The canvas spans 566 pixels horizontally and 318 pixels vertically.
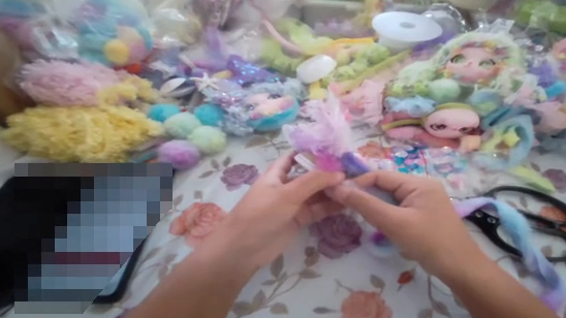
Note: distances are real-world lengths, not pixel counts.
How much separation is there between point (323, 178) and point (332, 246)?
0.096 m

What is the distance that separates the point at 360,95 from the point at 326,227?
0.199 metres

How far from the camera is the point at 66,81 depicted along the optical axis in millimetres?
331

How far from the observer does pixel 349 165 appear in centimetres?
25.3

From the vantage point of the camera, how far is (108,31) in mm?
370

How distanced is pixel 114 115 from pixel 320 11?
1.222 feet

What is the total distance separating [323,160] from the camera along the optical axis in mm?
253

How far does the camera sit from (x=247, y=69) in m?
0.425

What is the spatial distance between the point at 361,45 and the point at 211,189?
0.290 metres

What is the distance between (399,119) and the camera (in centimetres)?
37.4

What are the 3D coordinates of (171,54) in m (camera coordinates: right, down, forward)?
(-0.136, -0.175, 0.433)

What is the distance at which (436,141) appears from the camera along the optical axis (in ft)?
1.184

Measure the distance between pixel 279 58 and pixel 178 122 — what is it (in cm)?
17.0

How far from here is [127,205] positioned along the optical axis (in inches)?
16.15

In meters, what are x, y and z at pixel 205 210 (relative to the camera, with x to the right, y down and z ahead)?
(-0.070, 0.064, 0.319)

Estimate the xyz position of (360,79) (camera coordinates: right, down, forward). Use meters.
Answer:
(0.095, -0.128, 0.381)

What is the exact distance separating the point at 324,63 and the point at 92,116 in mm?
257

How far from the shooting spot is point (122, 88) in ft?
1.178
